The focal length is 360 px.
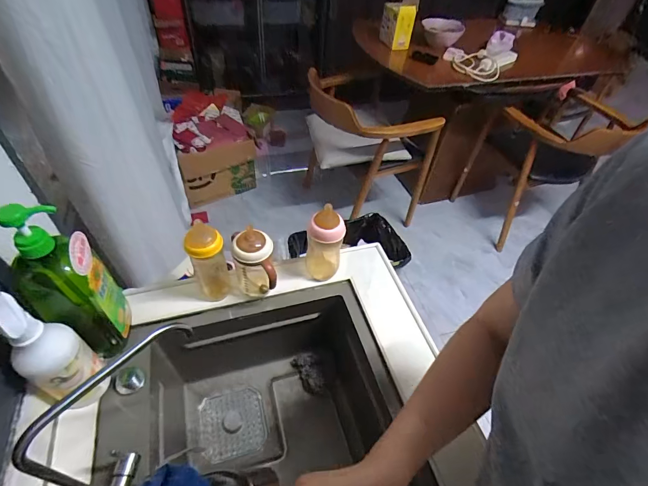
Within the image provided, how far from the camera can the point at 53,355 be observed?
440 mm

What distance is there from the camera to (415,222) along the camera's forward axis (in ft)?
6.11

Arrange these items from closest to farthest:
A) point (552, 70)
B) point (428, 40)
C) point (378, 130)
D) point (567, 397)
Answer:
point (567, 397)
point (378, 130)
point (428, 40)
point (552, 70)

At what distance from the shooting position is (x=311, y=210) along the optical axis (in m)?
2.00

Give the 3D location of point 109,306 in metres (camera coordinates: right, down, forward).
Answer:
(-0.323, 0.096, 0.536)

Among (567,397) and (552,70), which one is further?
(552,70)

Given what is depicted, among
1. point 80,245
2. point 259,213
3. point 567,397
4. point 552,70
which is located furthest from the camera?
point 552,70

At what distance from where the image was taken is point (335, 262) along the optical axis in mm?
731

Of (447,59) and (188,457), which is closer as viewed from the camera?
(188,457)

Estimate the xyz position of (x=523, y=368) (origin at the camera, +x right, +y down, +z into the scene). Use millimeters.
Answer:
(160, 100, 285)

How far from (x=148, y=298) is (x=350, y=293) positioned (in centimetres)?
38.1

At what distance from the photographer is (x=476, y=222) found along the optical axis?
1943 mm

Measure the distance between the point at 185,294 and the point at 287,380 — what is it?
11.65 inches

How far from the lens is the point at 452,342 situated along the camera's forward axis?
433 millimetres

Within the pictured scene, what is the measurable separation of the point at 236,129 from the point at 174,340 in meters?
1.52

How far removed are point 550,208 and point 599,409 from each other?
2144 millimetres

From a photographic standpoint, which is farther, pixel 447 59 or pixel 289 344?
pixel 447 59

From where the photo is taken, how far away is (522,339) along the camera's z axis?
0.976 ft

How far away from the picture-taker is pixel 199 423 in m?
0.71

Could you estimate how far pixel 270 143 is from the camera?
2261 millimetres

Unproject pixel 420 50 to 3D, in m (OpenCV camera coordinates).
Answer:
(0.429, -0.857, 1.584)

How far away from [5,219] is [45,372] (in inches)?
7.52

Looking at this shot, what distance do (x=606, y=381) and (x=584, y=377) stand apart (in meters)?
0.01
